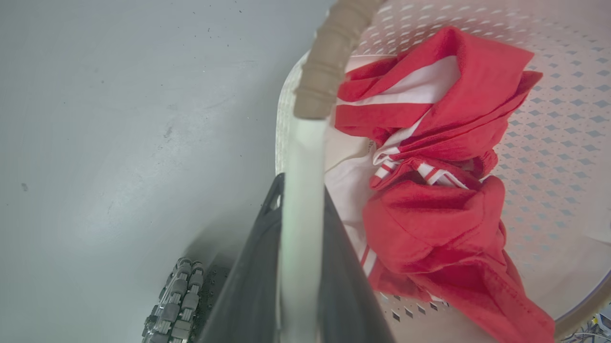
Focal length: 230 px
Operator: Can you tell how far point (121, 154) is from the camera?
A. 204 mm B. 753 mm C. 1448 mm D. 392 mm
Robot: D
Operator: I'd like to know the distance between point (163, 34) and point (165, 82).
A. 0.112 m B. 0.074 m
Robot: B
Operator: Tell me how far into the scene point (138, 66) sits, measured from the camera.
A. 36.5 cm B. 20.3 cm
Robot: A
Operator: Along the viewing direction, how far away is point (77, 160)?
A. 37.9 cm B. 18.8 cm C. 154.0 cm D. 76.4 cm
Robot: A
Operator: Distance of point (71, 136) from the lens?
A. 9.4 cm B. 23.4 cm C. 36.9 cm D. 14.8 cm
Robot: C
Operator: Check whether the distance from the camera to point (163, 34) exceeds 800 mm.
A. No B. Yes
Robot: A
